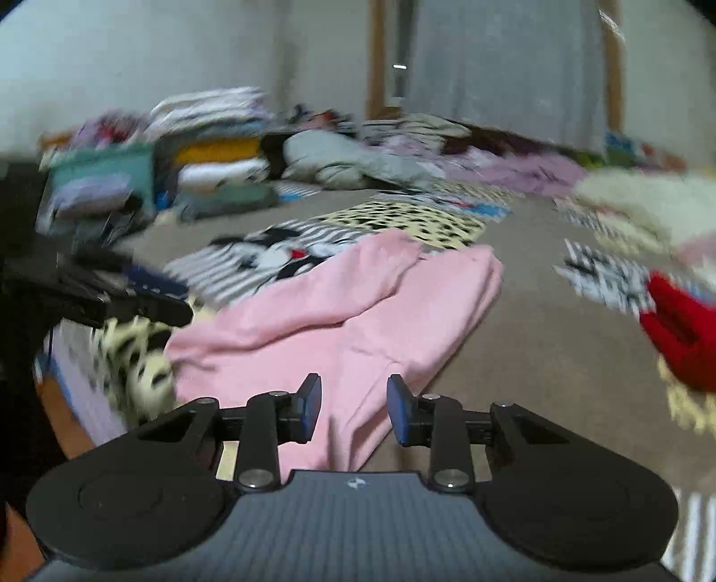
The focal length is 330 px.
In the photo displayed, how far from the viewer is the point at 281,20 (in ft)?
5.972

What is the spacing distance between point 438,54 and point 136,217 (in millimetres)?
1765

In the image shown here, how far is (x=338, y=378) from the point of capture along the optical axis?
0.739 ft

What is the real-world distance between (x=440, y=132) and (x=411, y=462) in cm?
165.4

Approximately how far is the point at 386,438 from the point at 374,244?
259 mm

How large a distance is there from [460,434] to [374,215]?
64.1cm

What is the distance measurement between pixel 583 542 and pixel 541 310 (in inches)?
13.67

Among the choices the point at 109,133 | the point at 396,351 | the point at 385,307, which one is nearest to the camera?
the point at 396,351

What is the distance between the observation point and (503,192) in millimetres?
1123

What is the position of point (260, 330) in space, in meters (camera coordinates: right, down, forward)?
(-0.079, 0.023, 0.271)

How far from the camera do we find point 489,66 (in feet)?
4.387

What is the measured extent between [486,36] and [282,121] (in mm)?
1432

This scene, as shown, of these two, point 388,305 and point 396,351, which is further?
point 388,305

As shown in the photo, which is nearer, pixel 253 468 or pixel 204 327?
pixel 253 468

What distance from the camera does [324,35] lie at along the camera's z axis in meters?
1.790

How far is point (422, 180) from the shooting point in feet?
3.334

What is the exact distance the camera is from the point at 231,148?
1.973 ft

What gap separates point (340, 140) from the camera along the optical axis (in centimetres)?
103.8

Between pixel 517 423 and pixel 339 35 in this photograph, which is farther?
pixel 339 35

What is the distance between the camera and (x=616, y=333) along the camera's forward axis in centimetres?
28.8

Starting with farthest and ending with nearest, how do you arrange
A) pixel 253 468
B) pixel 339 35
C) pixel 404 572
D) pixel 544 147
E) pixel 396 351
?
1. pixel 339 35
2. pixel 544 147
3. pixel 396 351
4. pixel 253 468
5. pixel 404 572

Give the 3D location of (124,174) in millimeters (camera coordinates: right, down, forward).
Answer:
(-934, -522, 1043)

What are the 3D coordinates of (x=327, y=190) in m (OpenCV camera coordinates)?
(-0.079, -0.337, 0.957)
